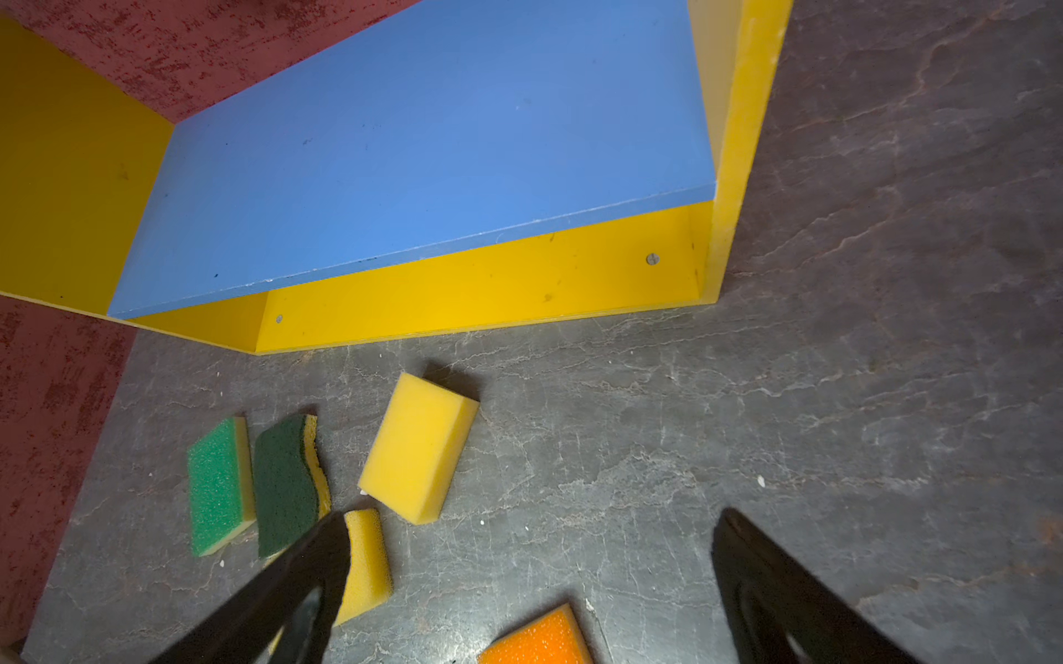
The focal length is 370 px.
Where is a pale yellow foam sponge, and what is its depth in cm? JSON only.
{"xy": [415, 452], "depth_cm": 30.6}
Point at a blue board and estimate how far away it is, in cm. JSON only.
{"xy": [489, 120], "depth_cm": 21.8}
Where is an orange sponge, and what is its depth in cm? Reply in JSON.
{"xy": [548, 639], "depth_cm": 24.2}
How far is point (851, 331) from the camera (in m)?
0.245
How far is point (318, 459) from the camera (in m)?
0.380
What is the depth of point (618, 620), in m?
0.248
